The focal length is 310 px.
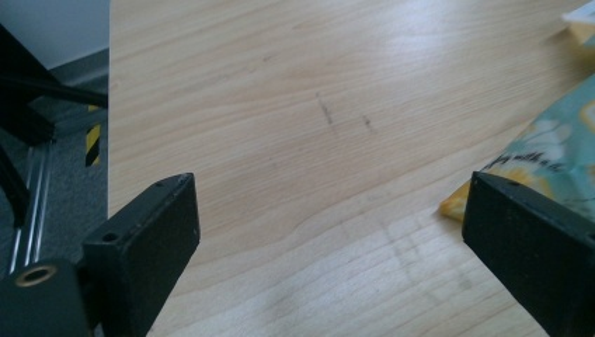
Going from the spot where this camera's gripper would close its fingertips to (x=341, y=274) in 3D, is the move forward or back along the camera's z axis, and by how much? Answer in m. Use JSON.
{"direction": "forward", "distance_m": 0.032}

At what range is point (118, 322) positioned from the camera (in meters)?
0.063

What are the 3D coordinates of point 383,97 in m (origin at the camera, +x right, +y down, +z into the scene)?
(0.056, -0.046, 0.199)

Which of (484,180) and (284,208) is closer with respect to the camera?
(484,180)

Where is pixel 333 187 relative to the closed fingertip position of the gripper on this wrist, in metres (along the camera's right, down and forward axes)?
(0.010, 0.003, 0.057)

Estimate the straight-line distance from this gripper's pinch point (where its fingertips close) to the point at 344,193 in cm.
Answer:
5.7

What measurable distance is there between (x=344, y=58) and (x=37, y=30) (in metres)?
1.330

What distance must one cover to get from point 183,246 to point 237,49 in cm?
20.4

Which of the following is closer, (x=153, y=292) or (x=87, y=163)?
(x=153, y=292)

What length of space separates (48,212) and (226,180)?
1110mm

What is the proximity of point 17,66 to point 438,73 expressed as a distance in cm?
125.8

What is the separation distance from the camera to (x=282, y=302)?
0.470 feet

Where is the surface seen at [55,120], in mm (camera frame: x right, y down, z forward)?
(-983, -197, 1224)

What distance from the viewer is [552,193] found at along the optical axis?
119 mm

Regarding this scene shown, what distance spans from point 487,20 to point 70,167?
4.157 feet

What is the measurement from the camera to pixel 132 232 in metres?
0.065

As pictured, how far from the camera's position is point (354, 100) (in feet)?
0.661

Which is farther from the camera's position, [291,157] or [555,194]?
[291,157]

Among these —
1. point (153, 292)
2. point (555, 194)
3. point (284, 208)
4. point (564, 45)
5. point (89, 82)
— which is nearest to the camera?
point (153, 292)

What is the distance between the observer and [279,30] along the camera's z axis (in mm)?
256

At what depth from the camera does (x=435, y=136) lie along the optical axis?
0.580 feet

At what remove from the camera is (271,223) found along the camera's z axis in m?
0.165

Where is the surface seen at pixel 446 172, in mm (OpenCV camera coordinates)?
(81, 2, 164)

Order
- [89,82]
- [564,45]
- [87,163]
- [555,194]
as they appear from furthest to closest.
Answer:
[89,82] → [87,163] → [564,45] → [555,194]

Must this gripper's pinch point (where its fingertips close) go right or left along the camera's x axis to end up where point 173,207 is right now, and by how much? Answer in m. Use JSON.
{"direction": "left", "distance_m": 0.043}

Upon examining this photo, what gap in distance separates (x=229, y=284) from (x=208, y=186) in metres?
0.061

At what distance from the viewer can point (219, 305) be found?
0.147m
